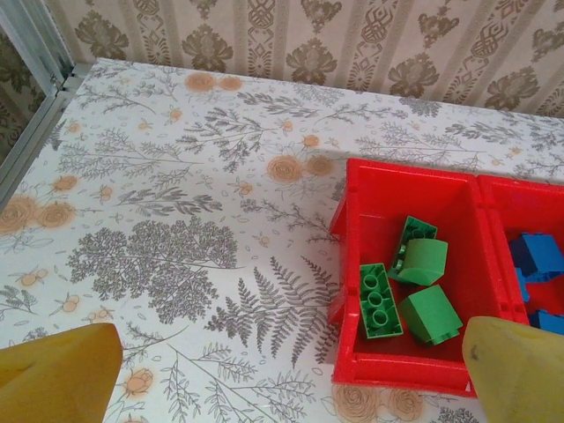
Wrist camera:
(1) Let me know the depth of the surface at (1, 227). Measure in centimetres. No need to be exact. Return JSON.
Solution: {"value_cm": 33}
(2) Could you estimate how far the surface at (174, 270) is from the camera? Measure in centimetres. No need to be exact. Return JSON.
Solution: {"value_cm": 32}
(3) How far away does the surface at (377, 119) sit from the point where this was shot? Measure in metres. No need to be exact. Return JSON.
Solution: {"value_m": 0.45}
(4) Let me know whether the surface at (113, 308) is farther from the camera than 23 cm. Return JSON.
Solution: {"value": true}
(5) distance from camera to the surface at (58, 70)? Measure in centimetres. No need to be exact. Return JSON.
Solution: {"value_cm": 47}
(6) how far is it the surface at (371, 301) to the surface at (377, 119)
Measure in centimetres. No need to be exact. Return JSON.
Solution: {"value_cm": 25}
